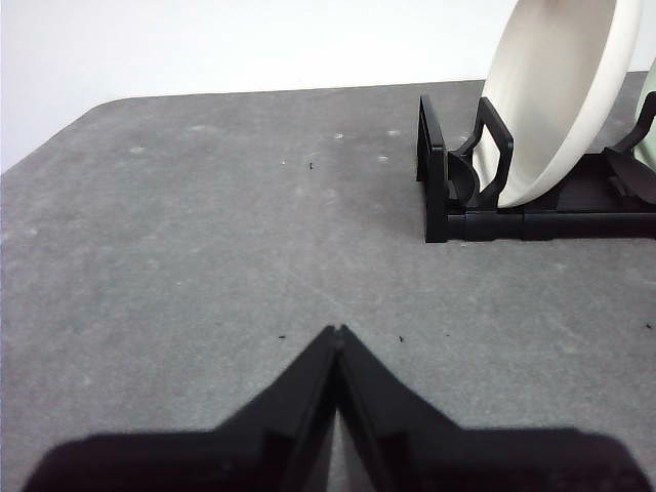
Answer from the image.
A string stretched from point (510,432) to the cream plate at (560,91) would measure 34.5 centimeters.
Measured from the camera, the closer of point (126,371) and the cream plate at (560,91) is point (126,371).
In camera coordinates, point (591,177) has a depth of 40.9 centimeters.
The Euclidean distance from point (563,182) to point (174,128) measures 46.2 centimeters.
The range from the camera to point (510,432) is 5.7 centimeters.
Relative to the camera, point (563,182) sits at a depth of 32.6 centimeters.
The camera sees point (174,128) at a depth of 59.2 centimeters.
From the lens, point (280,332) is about 28.8 centimeters away.
